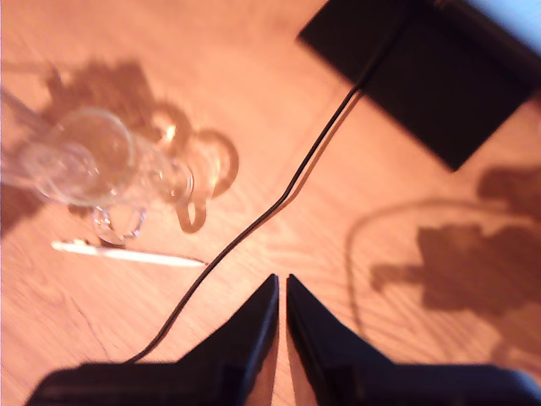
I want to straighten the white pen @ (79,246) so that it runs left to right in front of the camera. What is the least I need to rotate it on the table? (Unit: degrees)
8 deg

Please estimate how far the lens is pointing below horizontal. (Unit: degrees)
79 deg

